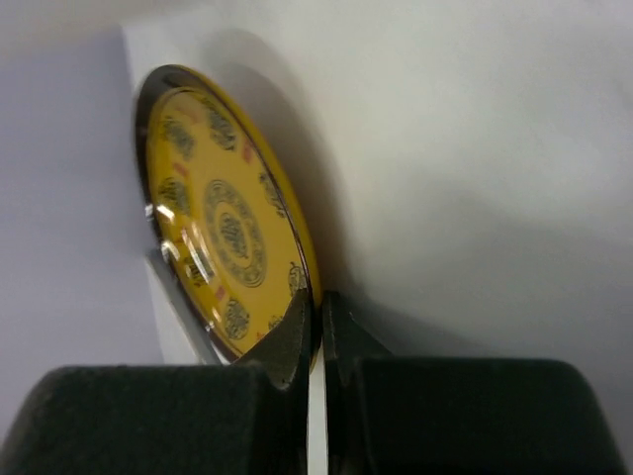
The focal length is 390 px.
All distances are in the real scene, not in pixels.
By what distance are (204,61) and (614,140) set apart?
161 millimetres

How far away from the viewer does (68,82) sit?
0.374 metres

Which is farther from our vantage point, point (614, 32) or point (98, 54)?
point (98, 54)

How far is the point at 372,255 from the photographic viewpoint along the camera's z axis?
4.66 inches

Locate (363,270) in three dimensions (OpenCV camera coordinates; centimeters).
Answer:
(1.3, 1.0, 12.4)

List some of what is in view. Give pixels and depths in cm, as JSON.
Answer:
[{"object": "yellow plate", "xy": [223, 238], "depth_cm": 19.0}]

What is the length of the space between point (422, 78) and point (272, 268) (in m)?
0.095

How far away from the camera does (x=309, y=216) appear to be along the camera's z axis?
0.139 metres

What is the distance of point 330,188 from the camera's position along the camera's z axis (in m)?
0.125

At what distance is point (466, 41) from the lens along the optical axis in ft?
0.253

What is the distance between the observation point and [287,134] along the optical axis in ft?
0.448

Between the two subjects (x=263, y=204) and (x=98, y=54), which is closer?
(x=263, y=204)

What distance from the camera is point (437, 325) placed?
0.105m

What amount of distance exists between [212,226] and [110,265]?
0.388 meters

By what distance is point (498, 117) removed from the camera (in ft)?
0.250

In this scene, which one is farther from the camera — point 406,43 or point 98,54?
point 98,54

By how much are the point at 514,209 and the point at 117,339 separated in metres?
0.637

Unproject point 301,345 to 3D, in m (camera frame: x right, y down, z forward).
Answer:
(-0.005, 0.025, 0.092)
